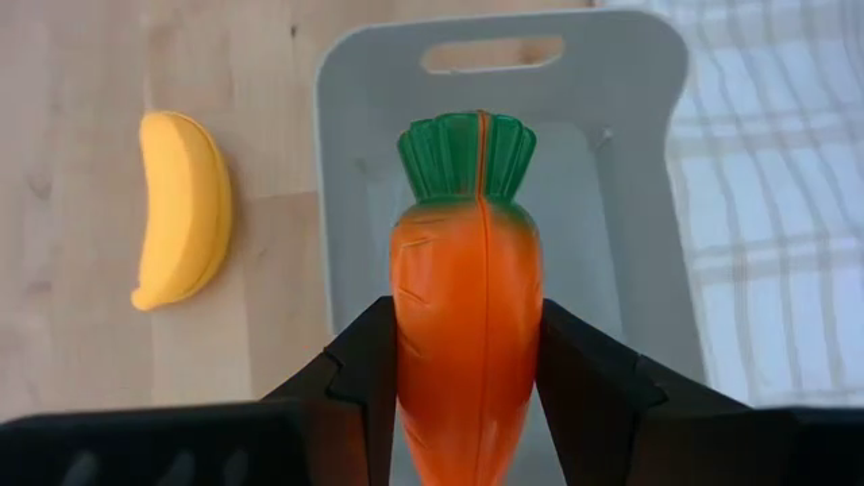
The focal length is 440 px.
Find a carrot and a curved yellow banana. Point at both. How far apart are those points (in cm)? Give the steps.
Carrot: at (466, 258), depth ≈ 8.6 cm
Curved yellow banana: at (186, 234), depth ≈ 19.1 cm
Gap in the image plane ≈ 11.6 cm
Depth gap = 19.1 - 8.6 = 10.5 cm
Distance = √(gap in the image plane² + depth gap²) = √(11.6² + 10.5²) = 15.6 cm
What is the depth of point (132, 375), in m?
0.208
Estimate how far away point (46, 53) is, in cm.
22.7
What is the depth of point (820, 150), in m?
0.220
